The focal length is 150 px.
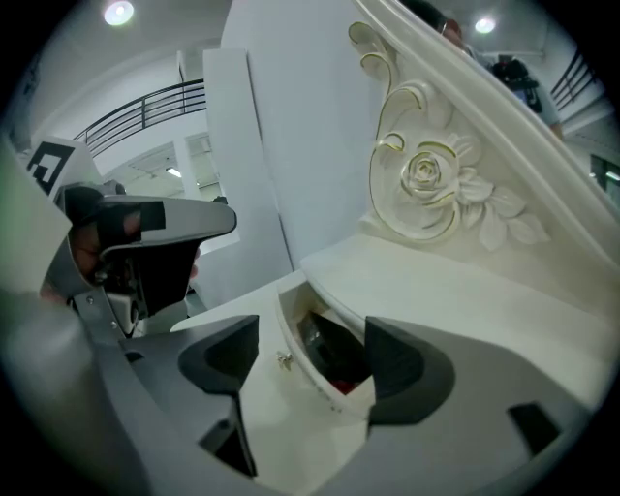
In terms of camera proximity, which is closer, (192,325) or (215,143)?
(192,325)

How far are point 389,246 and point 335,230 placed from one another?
215mm

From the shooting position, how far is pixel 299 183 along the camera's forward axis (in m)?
0.472

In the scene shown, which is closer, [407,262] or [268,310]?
[407,262]

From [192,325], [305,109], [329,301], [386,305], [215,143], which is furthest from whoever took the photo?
[215,143]

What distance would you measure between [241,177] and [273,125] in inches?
11.26

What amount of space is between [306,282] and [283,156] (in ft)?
1.683

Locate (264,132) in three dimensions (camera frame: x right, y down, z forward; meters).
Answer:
(-0.213, -0.534, 0.567)

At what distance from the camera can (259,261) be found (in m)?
0.777

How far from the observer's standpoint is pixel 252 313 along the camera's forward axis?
0.237 metres

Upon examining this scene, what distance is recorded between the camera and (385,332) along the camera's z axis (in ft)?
0.204

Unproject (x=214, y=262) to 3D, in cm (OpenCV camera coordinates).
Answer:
(-48.4, 8.2, 65.8)

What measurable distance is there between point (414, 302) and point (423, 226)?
0.309ft

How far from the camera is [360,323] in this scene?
4.41 inches

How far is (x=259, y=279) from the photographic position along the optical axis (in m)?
0.802

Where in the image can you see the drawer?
(313,379)

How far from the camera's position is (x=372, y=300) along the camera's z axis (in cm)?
11.8

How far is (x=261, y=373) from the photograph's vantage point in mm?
139
